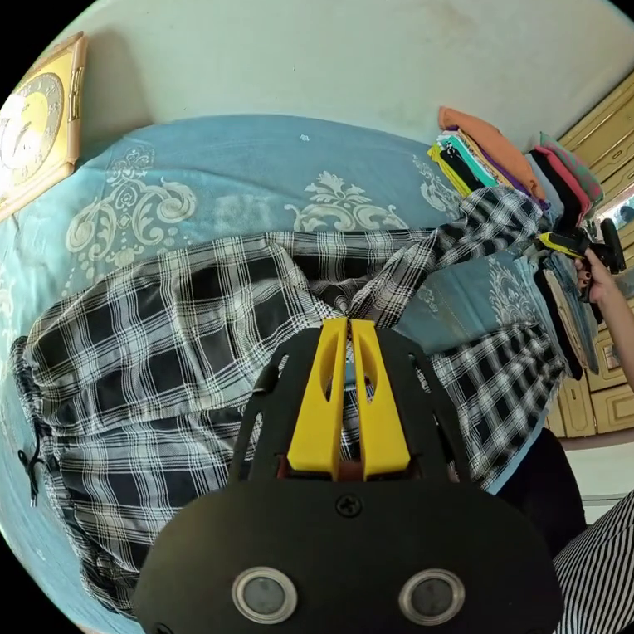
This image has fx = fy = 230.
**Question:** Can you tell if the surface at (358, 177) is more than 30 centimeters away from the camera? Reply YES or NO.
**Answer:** YES.

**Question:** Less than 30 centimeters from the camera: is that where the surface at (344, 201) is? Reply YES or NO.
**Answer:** NO.

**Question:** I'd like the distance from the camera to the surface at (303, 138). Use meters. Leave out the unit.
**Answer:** 0.511

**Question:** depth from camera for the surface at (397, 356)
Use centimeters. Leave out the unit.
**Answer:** 9.5

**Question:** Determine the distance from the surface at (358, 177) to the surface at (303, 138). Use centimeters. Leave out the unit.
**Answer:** 18.7

